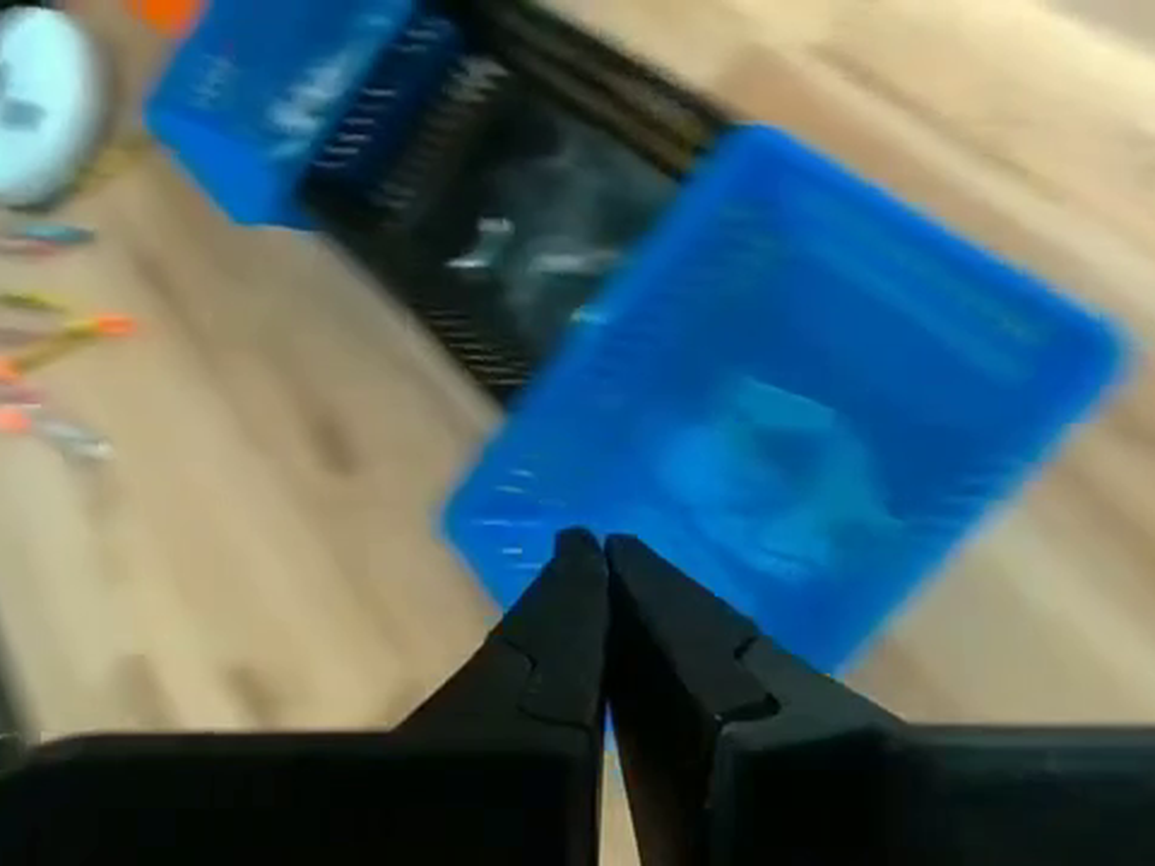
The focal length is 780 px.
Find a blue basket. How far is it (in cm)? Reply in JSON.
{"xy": [819, 381], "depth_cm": 25.2}
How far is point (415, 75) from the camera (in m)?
0.313
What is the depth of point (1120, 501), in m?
0.212
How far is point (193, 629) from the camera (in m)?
0.375
